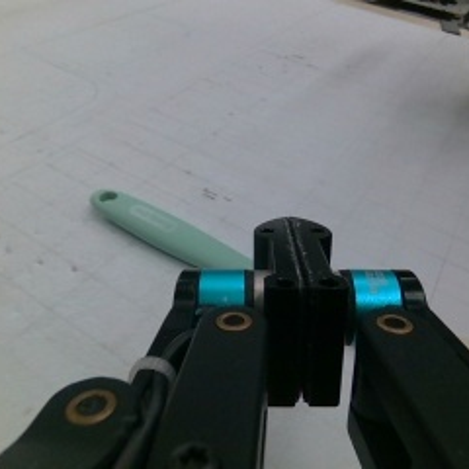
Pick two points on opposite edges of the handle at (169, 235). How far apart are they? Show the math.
Physical span ≈ 1.5 cm
Edges: (163, 249), (178, 219)
Span in pixels = sqrt((178 - 163)^2 + (249 - 219)^2) = 34 px
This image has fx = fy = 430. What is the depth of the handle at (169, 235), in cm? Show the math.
Depth = focal length * physical span / span in pixels = 430 * 1.5 / 34 = 19.0 cm
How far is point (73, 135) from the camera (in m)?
0.24
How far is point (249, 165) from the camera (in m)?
0.23
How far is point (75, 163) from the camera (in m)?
0.22
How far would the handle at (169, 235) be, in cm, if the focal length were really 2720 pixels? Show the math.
Depth = focal length * physical span / span in pixels = 2720 * 1.5 / 34 = 120.0 cm
